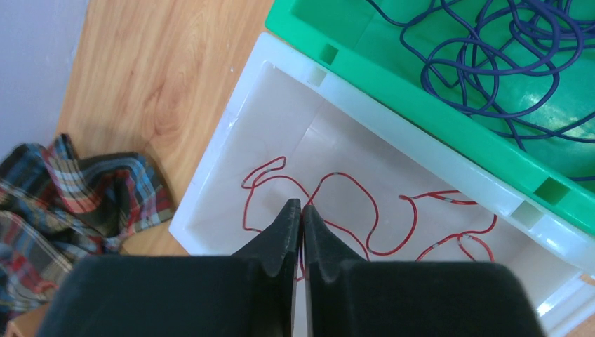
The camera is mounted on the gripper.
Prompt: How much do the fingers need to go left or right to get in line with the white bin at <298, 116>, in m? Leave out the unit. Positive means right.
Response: -0.003

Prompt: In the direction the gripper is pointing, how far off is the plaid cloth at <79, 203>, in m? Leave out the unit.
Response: 0.064

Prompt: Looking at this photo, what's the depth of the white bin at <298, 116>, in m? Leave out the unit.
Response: 0.186

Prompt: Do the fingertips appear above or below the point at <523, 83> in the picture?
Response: below

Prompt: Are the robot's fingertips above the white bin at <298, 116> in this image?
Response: no

